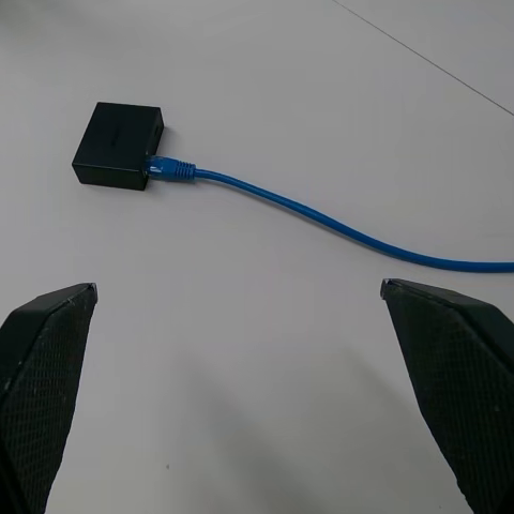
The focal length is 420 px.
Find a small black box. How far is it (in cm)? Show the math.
Pixel: (123, 133)
Endpoints: (82, 140), (156, 149)
Size in the image = √((156 − 82)² + (149 − 140)²) = 75 px
True size ≈ 4.5 cm
Depth = focal length × true size / size in the image = 420 × 4.5 / 75 = 25.2 cm
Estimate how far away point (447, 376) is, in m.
0.08
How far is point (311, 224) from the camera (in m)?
0.23
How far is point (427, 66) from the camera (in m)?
0.30
